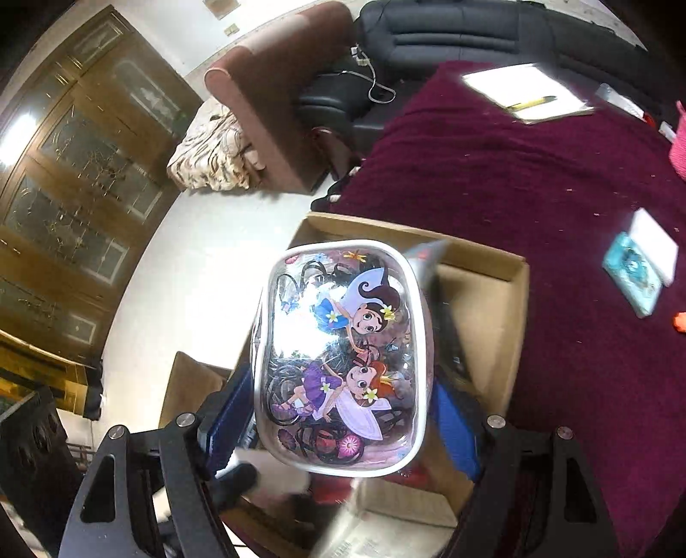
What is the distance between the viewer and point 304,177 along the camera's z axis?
134.6 centimetres

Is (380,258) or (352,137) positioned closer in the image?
(380,258)

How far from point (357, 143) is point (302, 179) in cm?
41.1

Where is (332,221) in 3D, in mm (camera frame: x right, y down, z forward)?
(-6, -69, 238)

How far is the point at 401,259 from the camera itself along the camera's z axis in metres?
0.10

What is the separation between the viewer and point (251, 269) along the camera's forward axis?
1449mm

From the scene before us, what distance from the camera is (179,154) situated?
69.91 inches

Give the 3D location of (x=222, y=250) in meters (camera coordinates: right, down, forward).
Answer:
(-0.784, -0.308, 1.637)

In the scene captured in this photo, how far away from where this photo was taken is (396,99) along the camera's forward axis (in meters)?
0.92

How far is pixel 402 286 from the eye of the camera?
10.4 cm

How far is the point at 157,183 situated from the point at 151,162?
0.26 metres

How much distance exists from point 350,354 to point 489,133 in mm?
350

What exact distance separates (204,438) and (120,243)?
3.04m

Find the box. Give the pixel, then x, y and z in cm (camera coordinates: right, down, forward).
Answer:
[484, 253], at (11.4, -3.3, 18.3)

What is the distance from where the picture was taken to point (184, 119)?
2.09m

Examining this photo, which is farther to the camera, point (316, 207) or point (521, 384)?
point (316, 207)

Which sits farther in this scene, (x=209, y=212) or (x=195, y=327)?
(x=209, y=212)

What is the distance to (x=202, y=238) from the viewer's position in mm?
1801
